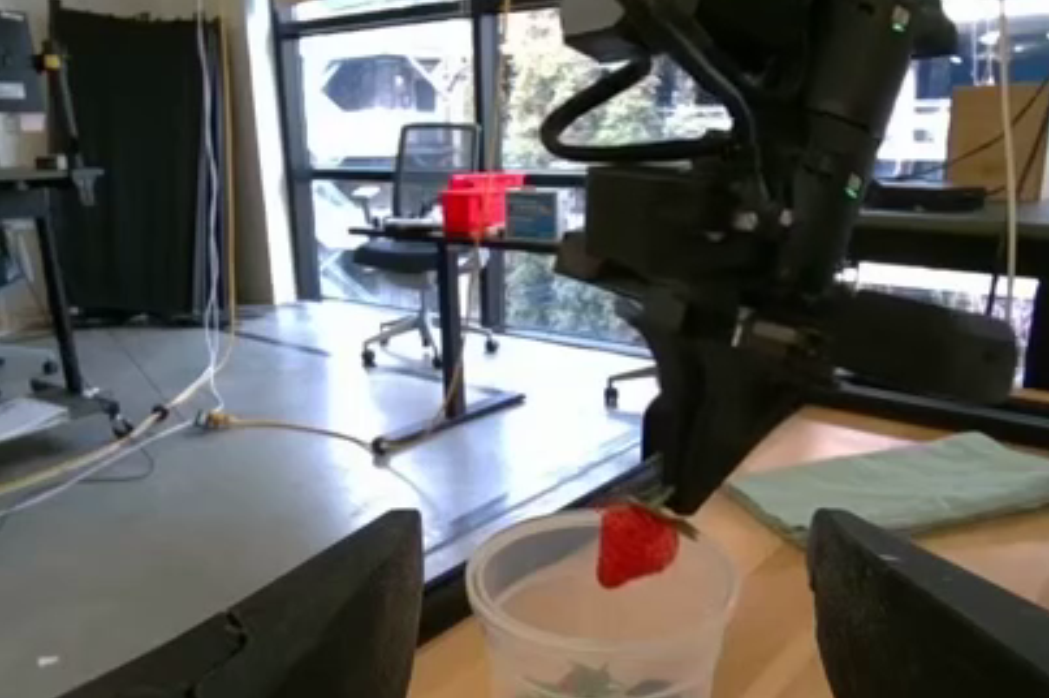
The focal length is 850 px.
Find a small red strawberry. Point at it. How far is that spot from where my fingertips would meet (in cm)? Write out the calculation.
Where the fingertips would meet: at (622, 554), depth ≈ 11.0 cm
Small red strawberry: at (636, 532), depth ≈ 34.0 cm
Forward = object depth − fingertip depth = 34.0 − 11.0 = 23.0 cm
Right of the fingertips ≈ 2.7 cm
Down from the fingertips ≈ 3.2 cm
Straight-line distance = √(forward² + right² + down²) = √(23.0² + 2.7² + 3.2²) = 23.4 cm
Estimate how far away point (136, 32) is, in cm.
434.2
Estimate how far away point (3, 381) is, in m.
3.421
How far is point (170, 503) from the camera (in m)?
2.569
